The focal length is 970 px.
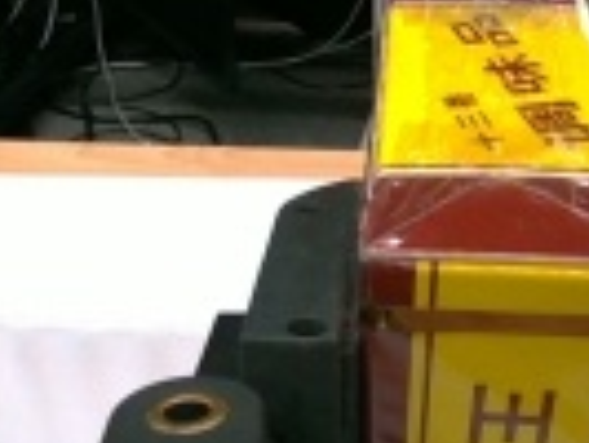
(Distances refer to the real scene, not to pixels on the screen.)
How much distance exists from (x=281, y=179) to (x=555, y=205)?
34.7cm

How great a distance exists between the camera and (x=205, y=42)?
171.9 centimetres

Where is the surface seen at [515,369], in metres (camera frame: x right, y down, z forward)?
(0.019, 0.013, 0.080)

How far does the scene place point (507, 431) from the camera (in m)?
0.083

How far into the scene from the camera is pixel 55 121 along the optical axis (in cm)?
184.5

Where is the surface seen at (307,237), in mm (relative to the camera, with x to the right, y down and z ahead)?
(2, 2, 96)

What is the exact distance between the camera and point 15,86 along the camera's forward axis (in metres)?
1.796

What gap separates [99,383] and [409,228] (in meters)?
0.146

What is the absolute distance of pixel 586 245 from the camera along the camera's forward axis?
0.077 m

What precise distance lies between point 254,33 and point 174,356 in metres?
1.784

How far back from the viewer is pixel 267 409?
7.9cm

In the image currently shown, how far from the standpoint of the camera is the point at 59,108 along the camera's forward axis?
1891mm

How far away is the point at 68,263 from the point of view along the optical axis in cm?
38.3

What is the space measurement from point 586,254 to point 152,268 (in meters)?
0.311

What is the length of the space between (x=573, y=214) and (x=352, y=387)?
24 millimetres

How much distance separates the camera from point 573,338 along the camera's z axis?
0.078 meters

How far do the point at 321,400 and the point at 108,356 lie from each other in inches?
5.45

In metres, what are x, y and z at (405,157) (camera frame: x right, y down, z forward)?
(0.010, -0.006, 0.089)
